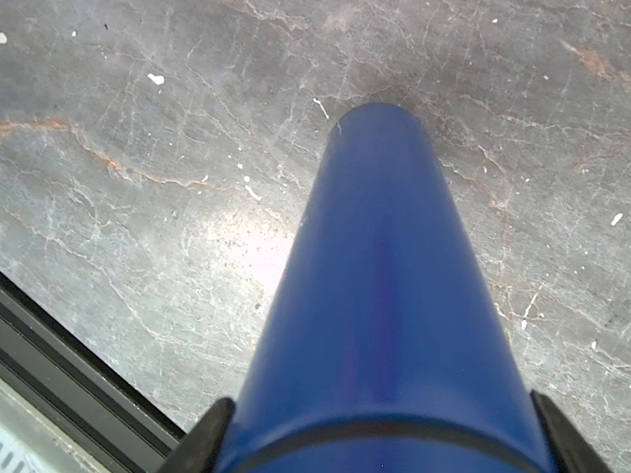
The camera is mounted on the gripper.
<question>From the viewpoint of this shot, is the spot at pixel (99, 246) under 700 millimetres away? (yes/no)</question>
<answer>Yes</answer>
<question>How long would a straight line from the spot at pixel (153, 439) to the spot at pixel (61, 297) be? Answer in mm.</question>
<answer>124</answer>
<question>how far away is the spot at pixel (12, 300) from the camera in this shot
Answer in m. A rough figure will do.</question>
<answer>0.36</answer>
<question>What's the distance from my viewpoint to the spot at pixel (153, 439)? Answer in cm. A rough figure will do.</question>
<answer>36</answer>
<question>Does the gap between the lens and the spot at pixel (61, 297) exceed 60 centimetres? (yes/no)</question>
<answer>No</answer>
